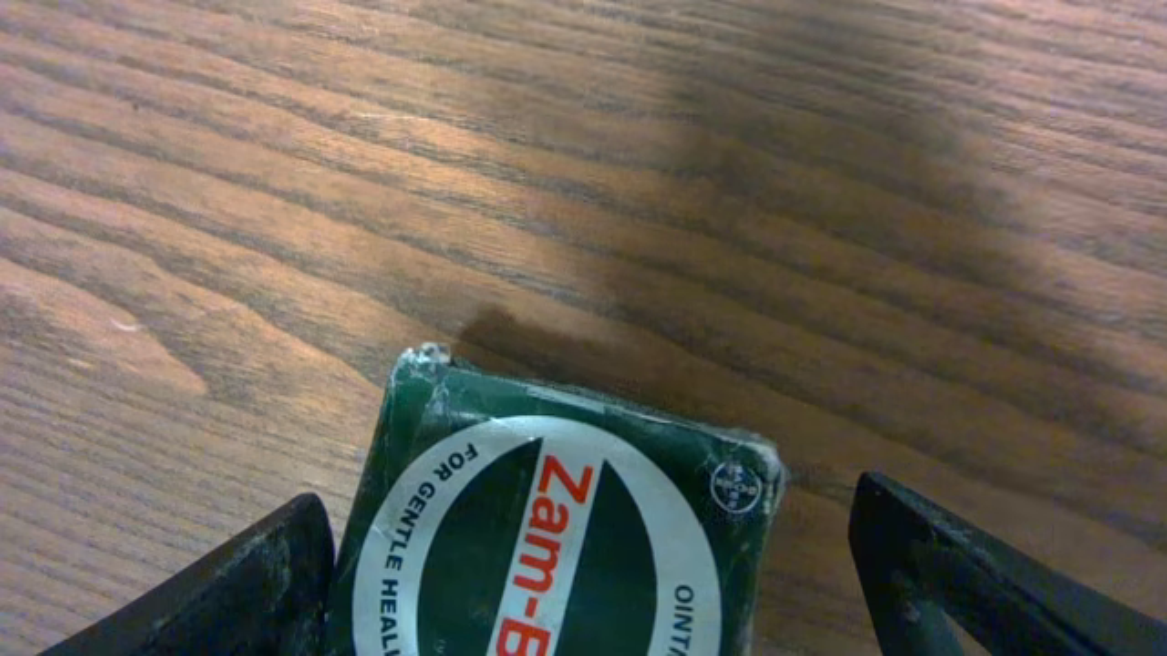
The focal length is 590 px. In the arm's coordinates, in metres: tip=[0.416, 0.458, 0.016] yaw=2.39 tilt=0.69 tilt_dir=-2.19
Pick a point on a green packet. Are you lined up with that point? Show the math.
Green packet: pixel (566, 511)
Spot straight below the gripper: (576, 541)
Offset right in the image ~ -0.001 m
Offset up in the image ~ 0.005 m
Image right, in the arm's axes = (cos(yaw), sin(yaw)) = (cos(2.39), sin(2.39)) = (-0.731, 0.683)
Image up, in the arm's axes = (-sin(yaw), cos(yaw)) = (-0.683, -0.731)
Move = offset right * image right + offset up * image up = -0.001 * (-0.731, 0.683) + 0.005 * (-0.683, -0.731) = (-0.003, -0.004) m
New position = tip + move = (0.416, 0.458) + (-0.003, -0.004) = (0.413, 0.454) m
Length of the move = sqrt((-0.003)**2 + (-0.004)**2) = 0.005 m
Lined up (within 0.02 m)? 0.005 < 0.02, so yes
